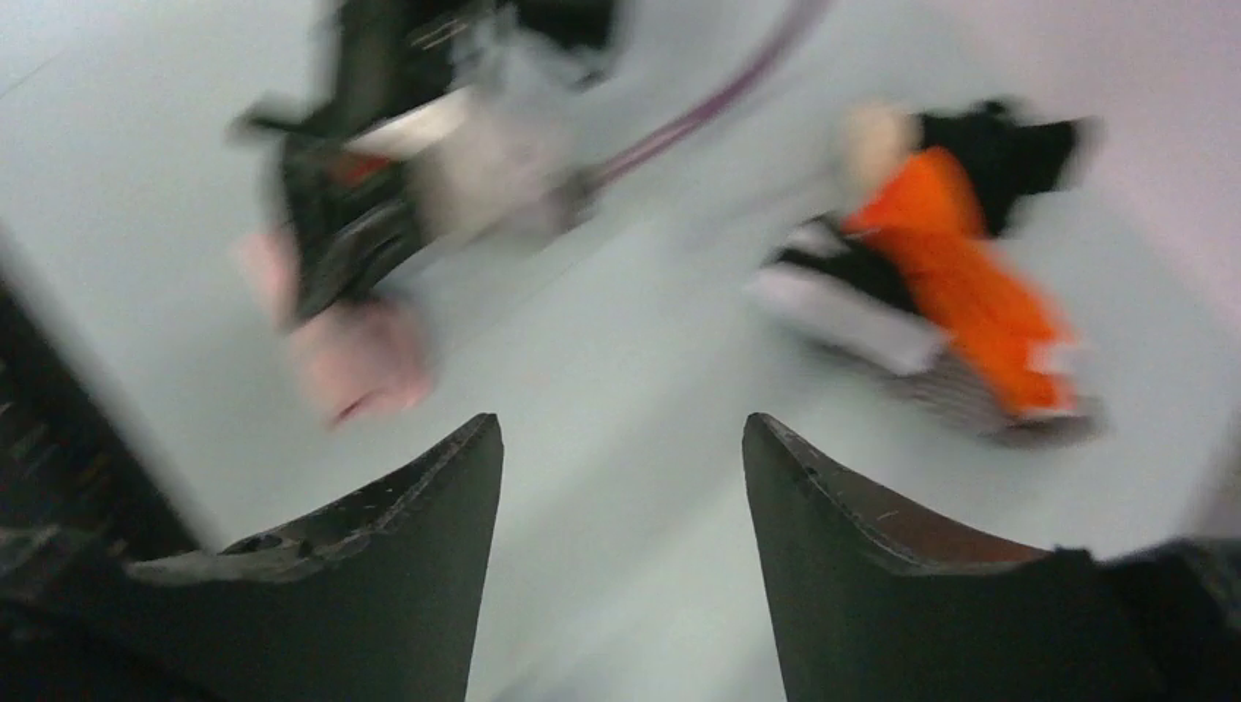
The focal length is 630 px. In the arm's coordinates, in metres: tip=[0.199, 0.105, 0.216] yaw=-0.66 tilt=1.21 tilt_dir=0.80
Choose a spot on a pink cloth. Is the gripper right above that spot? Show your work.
Pink cloth: at (359, 354)
Where the gripper would land: (515, 499)
Gap right in the image ≈ -0.085 m
Gap up in the image ≈ 0.066 m
Image right, in the arm's axes = (cos(yaw), sin(yaw)) = (cos(-0.66), sin(-0.66)) = (0.790, -0.613)
Image up, in the arm's axes = (-sin(yaw), cos(yaw)) = (0.613, 0.790)
Move = gap right × image right + gap up × image up = -0.085 × (0.790, -0.613) + 0.066 × (0.613, 0.790) = (-0.027, 0.104) m
Target = tip + move = (0.199, 0.105) + (-0.027, 0.104) = (0.172, 0.209) m
Distance to move = √((-0.027)² + 0.104²) = 0.107 m
Lined up (within 0.02 m)? 0.107 ≥ 0.02, so no
